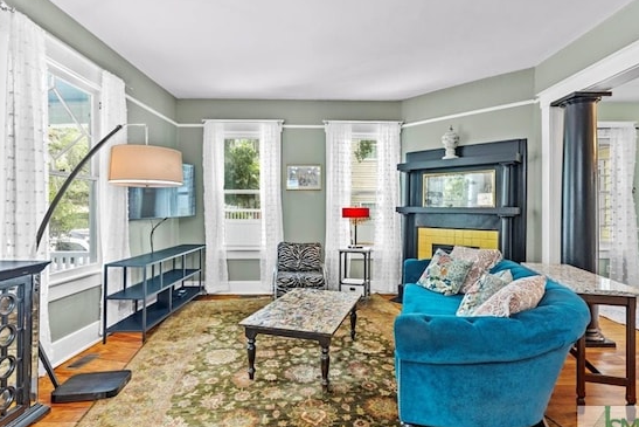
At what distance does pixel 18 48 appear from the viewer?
236 centimetres

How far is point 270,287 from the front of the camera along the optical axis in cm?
514

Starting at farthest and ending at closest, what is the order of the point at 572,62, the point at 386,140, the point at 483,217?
the point at 386,140 > the point at 483,217 > the point at 572,62

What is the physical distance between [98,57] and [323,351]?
3.24 m

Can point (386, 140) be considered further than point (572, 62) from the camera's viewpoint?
Yes

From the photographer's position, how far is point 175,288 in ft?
15.8

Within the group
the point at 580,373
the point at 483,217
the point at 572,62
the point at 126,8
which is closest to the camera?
the point at 580,373

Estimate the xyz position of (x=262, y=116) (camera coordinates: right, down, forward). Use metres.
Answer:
(-0.82, -1.39, 5.20)

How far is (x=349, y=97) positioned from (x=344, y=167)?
0.98 meters

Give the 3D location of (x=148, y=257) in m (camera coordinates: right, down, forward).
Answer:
(-1.78, 0.46, 3.84)

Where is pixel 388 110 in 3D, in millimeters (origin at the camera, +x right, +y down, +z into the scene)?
(997, -1489, 5230)

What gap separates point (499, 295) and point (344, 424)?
1.15m

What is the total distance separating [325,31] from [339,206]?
2.51m

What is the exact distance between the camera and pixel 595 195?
3251 mm

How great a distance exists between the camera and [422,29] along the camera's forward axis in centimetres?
309

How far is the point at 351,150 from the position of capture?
205 inches

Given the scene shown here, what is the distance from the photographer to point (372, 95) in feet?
16.3

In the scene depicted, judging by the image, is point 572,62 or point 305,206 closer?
point 572,62

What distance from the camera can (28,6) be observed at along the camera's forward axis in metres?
2.53

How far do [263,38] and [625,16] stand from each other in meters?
2.88

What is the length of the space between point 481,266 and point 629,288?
110 centimetres

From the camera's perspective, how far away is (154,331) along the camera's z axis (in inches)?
143

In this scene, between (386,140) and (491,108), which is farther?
(386,140)
